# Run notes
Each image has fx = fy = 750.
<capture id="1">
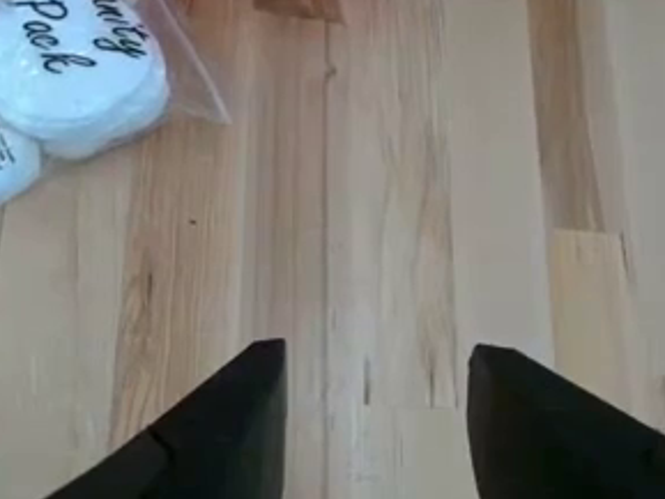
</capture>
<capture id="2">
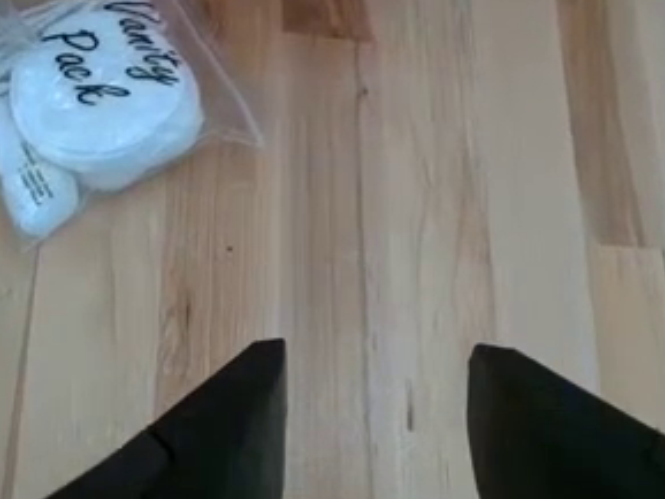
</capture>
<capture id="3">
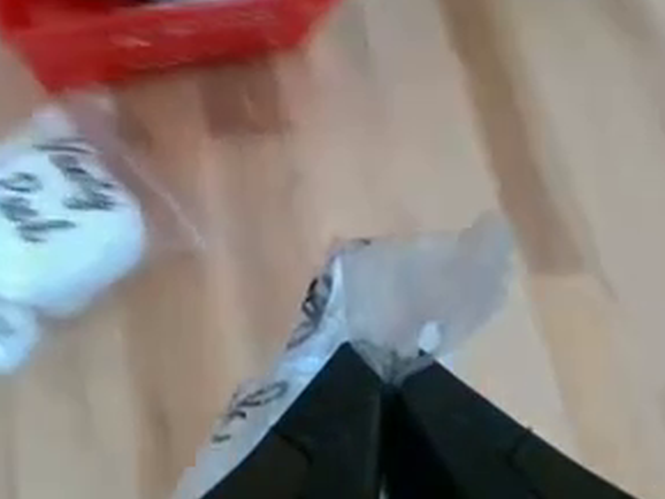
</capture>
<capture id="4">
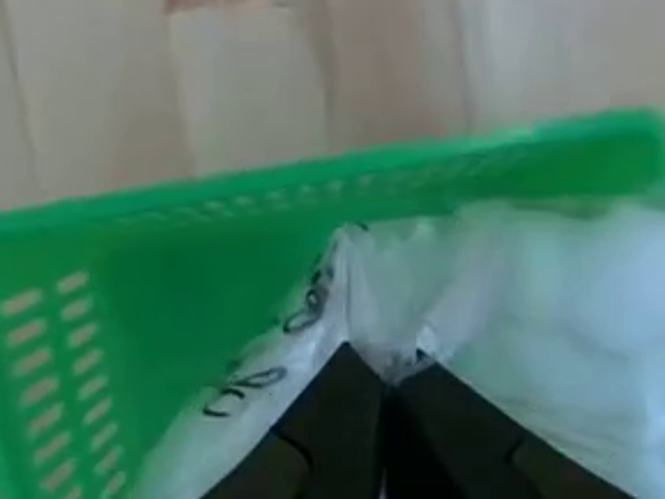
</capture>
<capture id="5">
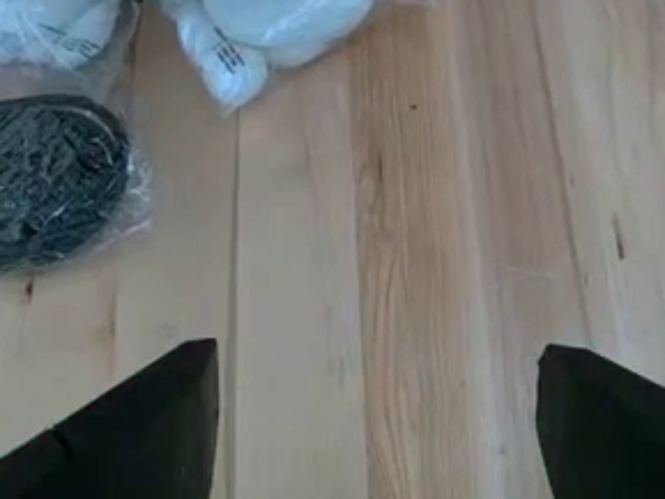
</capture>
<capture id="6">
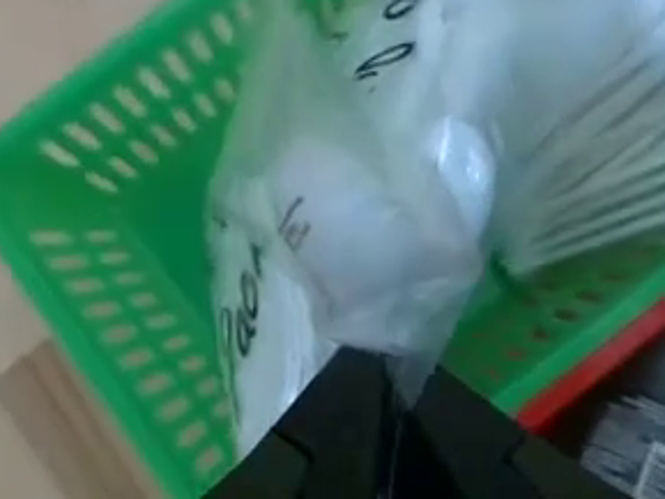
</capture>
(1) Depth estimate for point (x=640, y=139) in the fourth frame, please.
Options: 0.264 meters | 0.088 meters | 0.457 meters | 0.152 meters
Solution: 0.152 meters
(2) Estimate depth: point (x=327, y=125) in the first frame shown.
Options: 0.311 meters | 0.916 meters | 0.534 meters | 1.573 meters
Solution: 0.311 meters
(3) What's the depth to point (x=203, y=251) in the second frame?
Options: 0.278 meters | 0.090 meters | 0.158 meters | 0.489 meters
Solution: 0.278 meters
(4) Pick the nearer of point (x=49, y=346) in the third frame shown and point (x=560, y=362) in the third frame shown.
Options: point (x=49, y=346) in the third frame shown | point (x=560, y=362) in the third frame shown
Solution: point (x=49, y=346) in the third frame shown
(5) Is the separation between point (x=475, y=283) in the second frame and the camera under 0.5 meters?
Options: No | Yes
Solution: Yes
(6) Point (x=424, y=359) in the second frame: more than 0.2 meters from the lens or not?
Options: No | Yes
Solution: Yes
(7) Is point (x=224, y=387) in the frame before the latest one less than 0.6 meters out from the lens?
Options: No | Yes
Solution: Yes
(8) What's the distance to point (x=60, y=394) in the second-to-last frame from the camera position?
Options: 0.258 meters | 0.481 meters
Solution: 0.258 meters
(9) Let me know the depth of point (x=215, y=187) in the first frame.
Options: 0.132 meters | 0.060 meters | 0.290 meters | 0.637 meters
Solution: 0.290 meters
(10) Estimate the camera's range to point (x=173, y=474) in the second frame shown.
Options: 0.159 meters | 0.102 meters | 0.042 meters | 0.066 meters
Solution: 0.066 meters
